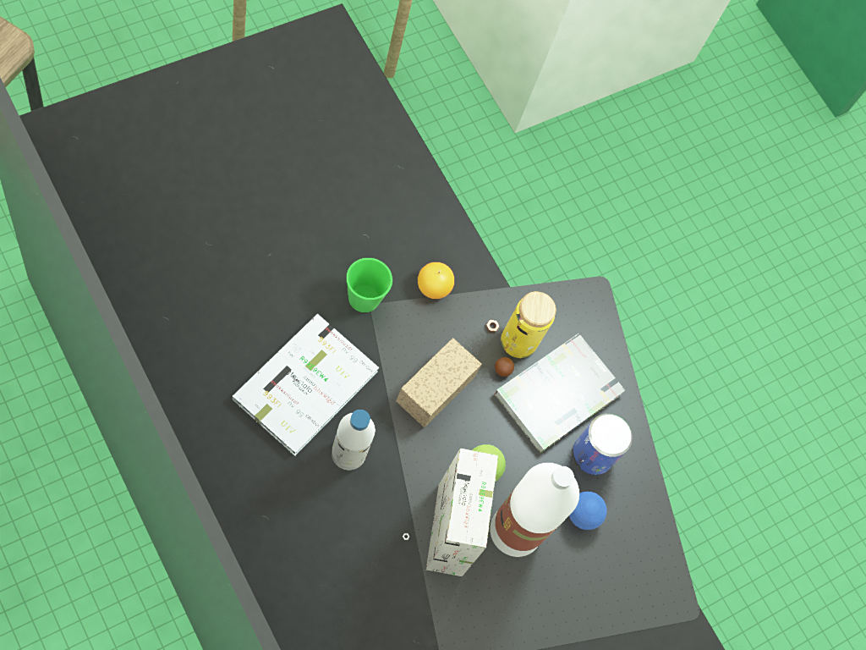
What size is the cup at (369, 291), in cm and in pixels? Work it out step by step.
Actual size: about 9.1 cm
Opposite edges: (369, 258), (369, 311)
Size in pixels = 311 - 258 = 53 px
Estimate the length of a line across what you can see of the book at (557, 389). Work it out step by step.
Actual size: about 12.9 cm
Opposite edges: (537, 361), (581, 422)
Size in pixels = sqrt((581 - 537)^2 + (422 - 361)^2) = 75 px
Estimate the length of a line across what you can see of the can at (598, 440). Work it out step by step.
Actual size: about 7.0 cm
Opposite edges: (586, 428), (618, 459)
Size in pixels = sqrt((618 - 586)^2 + (459 - 428)^2) = 45 px
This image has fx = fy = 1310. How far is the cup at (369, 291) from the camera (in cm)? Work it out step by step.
Distance = focal length * actual size / size in pixels = 1310 * 9.1 / 53 = 224.9 cm
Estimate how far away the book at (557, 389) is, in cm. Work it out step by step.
Distance = focal length * actual size / size in pixels = 1310 * 12.9 / 75 = 225.3 cm
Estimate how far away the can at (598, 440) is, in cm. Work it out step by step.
Distance = focal length * actual size / size in pixels = 1310 * 7.0 / 45 = 203.8 cm
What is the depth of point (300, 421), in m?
2.153
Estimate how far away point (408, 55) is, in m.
3.274
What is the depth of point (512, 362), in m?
2.246
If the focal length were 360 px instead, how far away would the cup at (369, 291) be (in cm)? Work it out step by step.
Distance = focal length * actual size / size in pixels = 360 * 9.1 / 53 = 61.8 cm
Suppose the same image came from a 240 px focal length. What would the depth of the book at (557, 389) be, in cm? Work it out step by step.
Distance = focal length * actual size / size in pixels = 240 * 12.9 / 75 = 41.3 cm
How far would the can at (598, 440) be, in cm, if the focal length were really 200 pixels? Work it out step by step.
Distance = focal length * actual size / size in pixels = 200 * 7.0 / 45 = 31.1 cm
